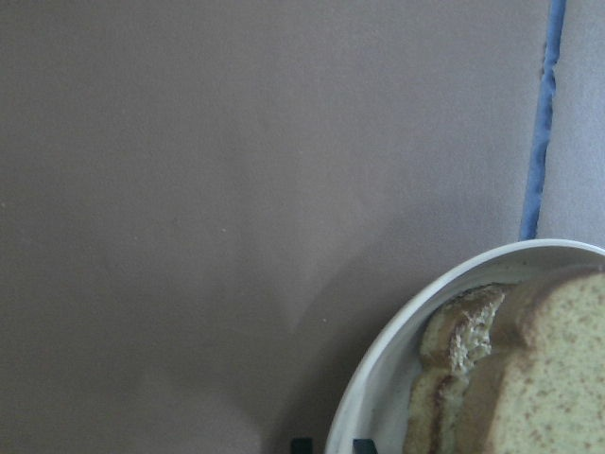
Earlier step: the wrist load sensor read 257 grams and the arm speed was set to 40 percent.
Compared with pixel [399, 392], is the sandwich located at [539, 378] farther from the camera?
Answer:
Nope.
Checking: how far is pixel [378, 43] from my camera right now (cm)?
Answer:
About 18.5 centimeters from the camera.
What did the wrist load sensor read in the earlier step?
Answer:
257 grams
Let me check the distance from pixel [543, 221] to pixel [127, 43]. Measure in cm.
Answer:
They're about 19.6 centimeters apart.
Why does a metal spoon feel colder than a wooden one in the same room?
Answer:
Metal conducts heat away from your hand faster than wood does.
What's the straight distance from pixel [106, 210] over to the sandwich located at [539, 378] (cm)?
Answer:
Around 15.1 centimeters.
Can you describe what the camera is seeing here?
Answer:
Sliced bread, possibly a sandwich, sits in a round white dish at the lower right of a plain grey-brown surface with a blue line on it.
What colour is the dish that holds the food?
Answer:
The dish is white.
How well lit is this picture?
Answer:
Dim, with soft shadows
